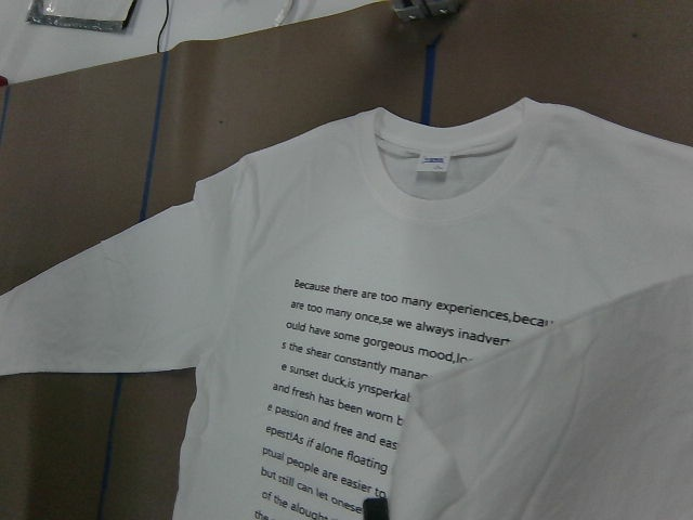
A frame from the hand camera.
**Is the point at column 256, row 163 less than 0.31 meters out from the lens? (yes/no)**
no

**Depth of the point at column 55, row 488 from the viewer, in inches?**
26.8 inches

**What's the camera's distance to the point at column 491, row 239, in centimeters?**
46.4 centimeters

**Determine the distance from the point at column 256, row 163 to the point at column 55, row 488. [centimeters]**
52.2 centimeters

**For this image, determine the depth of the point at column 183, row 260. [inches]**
25.0 inches

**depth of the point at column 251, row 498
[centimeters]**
53.5 centimeters

